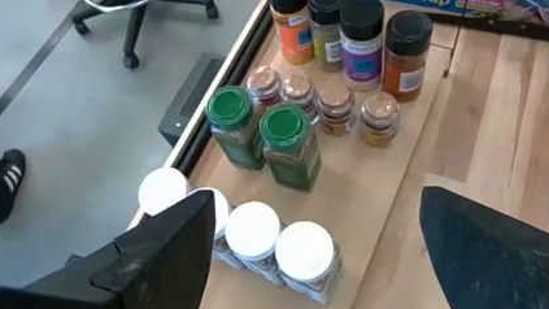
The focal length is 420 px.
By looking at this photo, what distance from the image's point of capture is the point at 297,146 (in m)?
0.375

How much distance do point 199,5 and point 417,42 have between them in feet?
5.280

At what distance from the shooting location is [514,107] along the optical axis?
0.504m

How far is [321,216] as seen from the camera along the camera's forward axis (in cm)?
44.3

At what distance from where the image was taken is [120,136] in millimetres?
1587

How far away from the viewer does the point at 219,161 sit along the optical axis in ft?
1.630

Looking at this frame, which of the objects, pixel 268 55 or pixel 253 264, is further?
pixel 268 55

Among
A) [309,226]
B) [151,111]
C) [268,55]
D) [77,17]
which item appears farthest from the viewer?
[77,17]

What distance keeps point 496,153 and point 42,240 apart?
4.782ft

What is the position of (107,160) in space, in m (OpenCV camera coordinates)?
(-0.617, 0.020, 1.550)

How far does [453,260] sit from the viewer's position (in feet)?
0.295

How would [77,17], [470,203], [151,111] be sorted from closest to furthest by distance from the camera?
[470,203] → [151,111] → [77,17]

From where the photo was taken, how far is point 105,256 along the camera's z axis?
0.229 feet

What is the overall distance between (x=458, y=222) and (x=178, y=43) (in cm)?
179.1

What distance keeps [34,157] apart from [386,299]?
5.189 feet

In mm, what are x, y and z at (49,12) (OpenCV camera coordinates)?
(-1103, -698, 2020)

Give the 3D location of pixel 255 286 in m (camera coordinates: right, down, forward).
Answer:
(-0.019, 0.130, 0.424)

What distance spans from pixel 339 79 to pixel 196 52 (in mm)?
1304

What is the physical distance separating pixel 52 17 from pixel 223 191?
1966 millimetres

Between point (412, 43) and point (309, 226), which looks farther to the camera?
point (412, 43)

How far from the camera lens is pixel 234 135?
0.406m

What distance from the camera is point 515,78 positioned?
1.709 ft

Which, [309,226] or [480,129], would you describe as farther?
[480,129]
